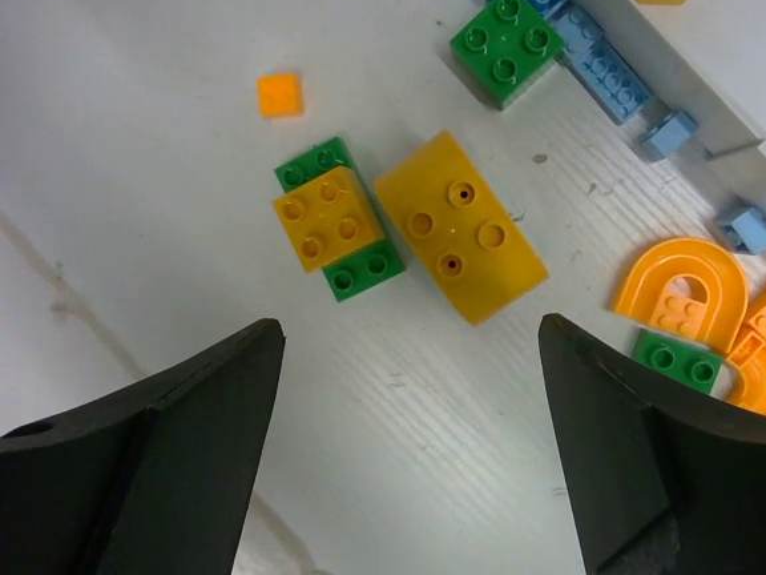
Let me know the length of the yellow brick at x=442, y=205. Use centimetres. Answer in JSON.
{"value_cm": 5.8}
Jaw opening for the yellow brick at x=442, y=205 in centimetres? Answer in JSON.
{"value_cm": 3.1}
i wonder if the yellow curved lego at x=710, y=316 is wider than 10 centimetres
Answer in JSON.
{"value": false}
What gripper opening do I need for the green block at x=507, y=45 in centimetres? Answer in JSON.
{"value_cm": 3.2}
